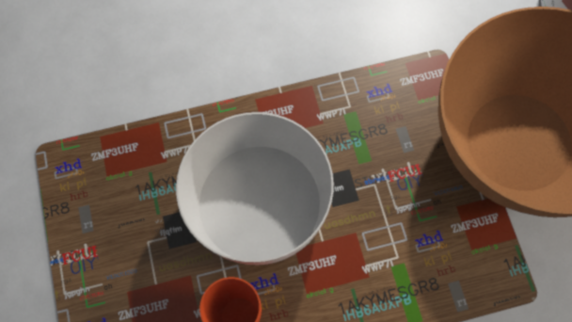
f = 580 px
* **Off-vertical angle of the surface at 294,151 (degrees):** 13 deg
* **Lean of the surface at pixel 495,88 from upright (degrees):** 45 deg
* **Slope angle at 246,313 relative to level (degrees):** 0 deg
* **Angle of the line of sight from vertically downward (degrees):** 21 deg
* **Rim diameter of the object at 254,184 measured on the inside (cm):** 15.3 centimeters
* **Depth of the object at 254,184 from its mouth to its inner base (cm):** 6.6 centimeters
